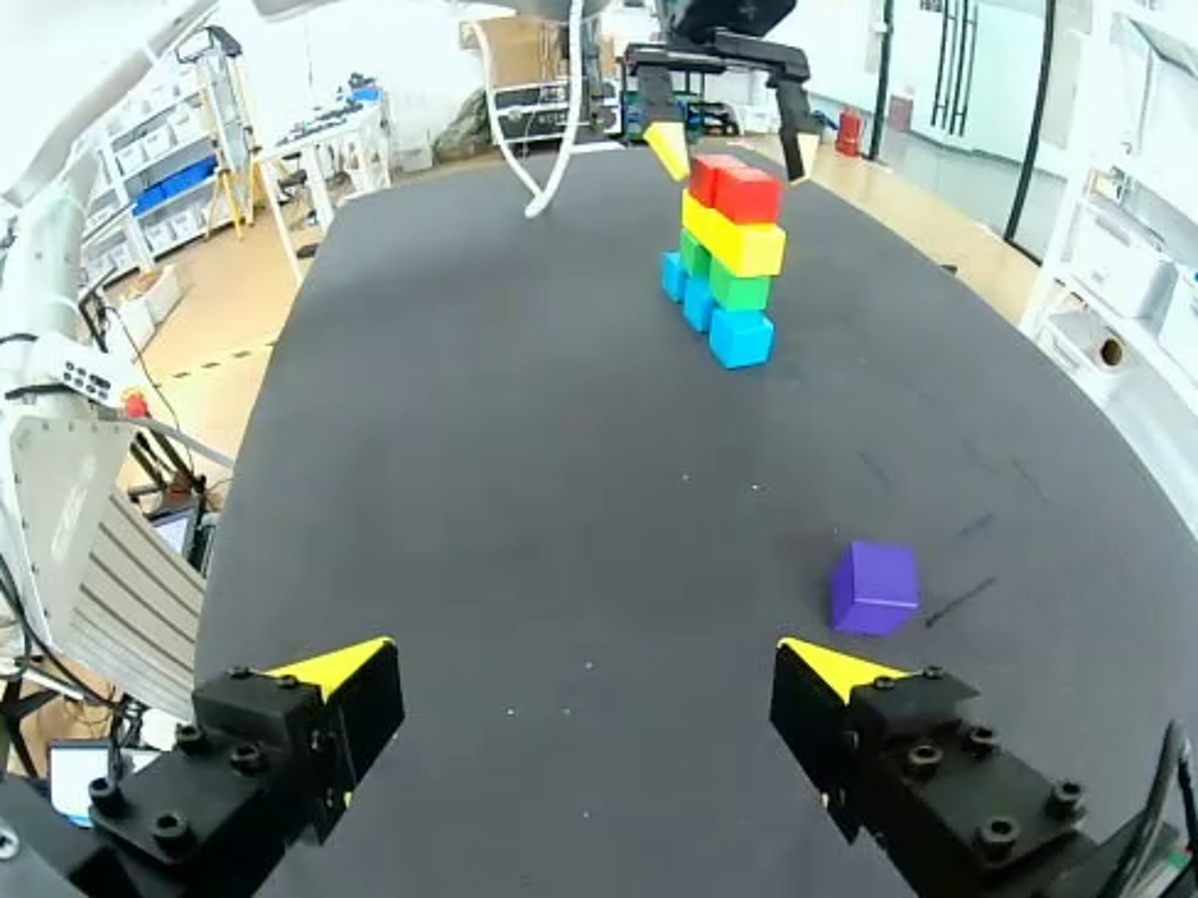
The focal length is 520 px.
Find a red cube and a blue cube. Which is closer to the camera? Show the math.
Red cube: pixel (745, 190), depth ≈ 26.9 cm
Blue cube: pixel (740, 334), depth ≈ 31.4 cm
Compare the depths: 26.9 < 31.4
Closer: red cube
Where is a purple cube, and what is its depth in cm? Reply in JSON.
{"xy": [875, 592], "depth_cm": 18.3}
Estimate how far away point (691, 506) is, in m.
0.255
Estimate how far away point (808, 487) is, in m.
0.260
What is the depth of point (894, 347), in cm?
34.6
